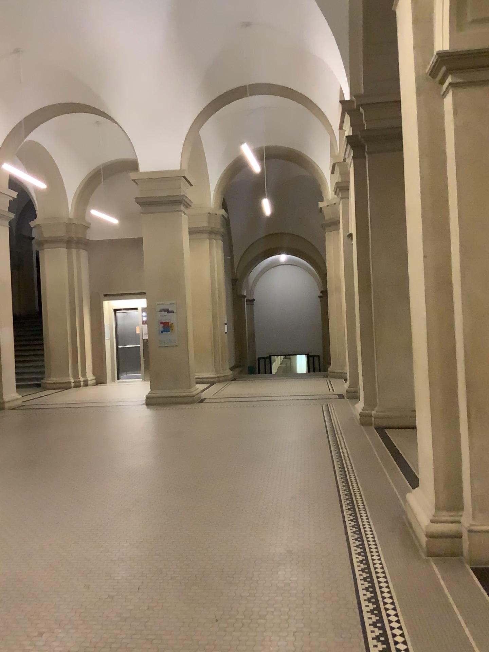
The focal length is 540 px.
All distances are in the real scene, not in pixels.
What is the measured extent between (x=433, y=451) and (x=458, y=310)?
3.13ft

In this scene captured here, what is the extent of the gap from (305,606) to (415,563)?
858 mm

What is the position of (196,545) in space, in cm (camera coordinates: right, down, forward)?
(-33, 160, 381)

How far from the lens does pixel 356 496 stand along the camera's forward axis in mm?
4566

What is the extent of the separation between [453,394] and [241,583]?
181 centimetres

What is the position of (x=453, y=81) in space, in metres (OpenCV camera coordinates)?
(1.34, -1.51, 3.44)

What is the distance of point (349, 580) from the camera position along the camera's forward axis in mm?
3195

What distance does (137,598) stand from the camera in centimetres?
312

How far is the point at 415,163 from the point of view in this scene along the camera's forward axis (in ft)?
12.1

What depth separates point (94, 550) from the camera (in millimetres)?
3795

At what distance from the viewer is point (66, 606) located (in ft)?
10.0

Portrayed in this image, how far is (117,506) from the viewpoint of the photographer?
466 cm

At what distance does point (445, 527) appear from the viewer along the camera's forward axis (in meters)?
3.53

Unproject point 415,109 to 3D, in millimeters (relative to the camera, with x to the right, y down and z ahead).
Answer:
(1171, -1427, 3684)

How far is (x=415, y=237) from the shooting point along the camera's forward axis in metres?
3.68
